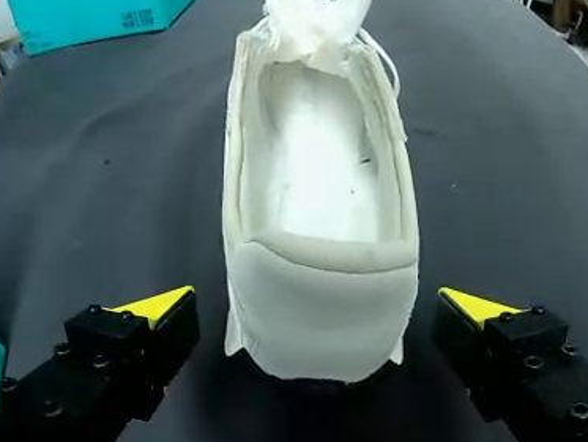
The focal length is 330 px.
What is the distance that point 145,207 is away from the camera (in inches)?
8.68

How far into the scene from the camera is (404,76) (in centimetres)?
29.7

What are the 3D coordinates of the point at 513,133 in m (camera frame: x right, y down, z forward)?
(0.202, -0.074, 0.251)

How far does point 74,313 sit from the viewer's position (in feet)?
0.582

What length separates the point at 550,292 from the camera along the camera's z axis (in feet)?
0.561

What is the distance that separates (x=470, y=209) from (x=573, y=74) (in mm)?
345

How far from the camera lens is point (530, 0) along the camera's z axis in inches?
74.48

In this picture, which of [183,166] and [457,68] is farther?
[457,68]

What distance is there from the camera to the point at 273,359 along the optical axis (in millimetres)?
94

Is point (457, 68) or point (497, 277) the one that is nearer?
point (497, 277)

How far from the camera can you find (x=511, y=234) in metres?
0.197

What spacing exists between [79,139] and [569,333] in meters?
0.423

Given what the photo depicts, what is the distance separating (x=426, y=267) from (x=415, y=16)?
0.380m

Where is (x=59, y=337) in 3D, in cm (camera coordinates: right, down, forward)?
(-15.2, 8.2, 16.8)

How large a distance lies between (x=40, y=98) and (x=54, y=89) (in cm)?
2.3

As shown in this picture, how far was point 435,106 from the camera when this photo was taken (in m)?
0.271

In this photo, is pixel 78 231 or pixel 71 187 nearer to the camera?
pixel 78 231

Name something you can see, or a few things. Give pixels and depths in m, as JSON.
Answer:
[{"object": "sneaker", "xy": [322, 199], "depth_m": 0.175}]
